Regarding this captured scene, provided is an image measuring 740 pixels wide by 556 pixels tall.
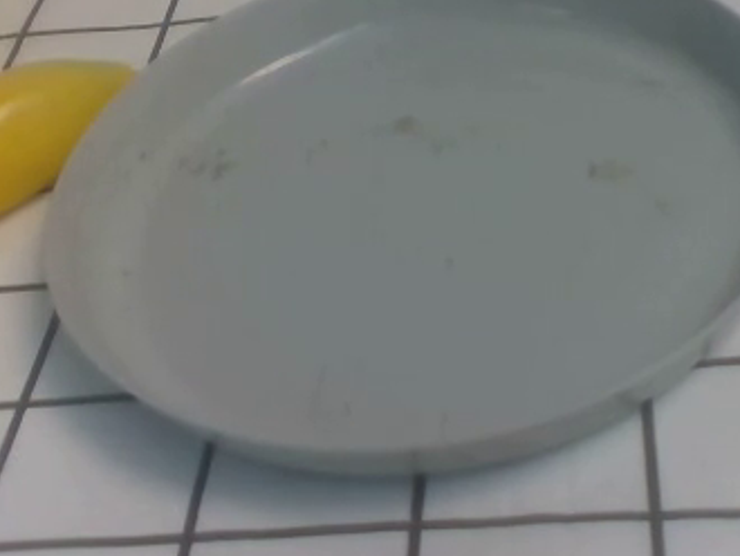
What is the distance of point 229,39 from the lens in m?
0.404

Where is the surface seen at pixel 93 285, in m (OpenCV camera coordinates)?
(-0.069, 0.002, 0.348)

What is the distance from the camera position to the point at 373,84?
0.399 meters

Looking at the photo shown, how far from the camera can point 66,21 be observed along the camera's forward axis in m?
0.471

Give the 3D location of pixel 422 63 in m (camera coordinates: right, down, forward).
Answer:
(0.016, -0.064, 0.403)

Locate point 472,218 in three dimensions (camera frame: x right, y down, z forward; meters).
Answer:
(0.026, -0.015, 0.349)

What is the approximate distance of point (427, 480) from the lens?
29.3 cm

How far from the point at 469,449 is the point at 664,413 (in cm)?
4.5

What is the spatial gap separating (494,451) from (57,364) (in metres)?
0.120

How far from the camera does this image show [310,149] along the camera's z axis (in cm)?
38.3

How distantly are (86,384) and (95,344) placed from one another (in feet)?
0.045

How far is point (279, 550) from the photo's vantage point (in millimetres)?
288

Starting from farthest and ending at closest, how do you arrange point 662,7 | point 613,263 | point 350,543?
point 662,7 → point 613,263 → point 350,543

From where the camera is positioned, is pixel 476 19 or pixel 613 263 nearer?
pixel 613 263

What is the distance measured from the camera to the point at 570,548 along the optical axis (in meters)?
0.273

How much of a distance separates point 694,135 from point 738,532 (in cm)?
12.4

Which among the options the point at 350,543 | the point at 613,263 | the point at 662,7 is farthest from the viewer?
the point at 662,7

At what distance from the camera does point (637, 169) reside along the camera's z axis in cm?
35.0

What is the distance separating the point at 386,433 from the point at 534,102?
0.402 feet

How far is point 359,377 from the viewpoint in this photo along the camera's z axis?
31.6cm

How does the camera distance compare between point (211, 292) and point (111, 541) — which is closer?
point (111, 541)

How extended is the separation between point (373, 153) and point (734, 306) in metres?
0.123

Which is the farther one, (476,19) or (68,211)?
(476,19)
